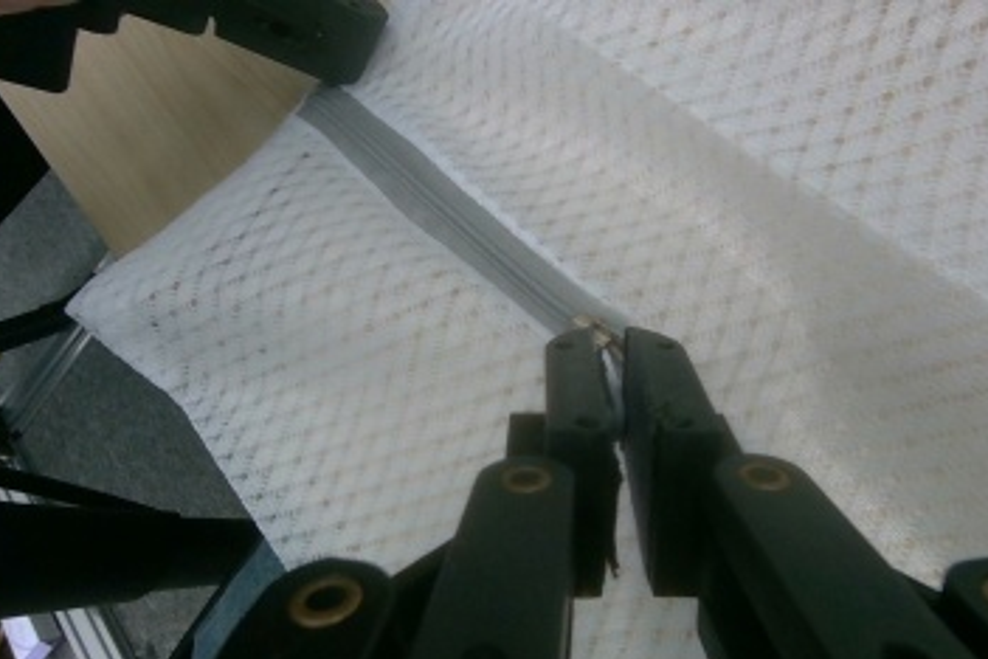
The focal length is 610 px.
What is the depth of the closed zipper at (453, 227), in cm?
16.6
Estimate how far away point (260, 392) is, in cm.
17.1
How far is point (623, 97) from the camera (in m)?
0.154
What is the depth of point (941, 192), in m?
0.129
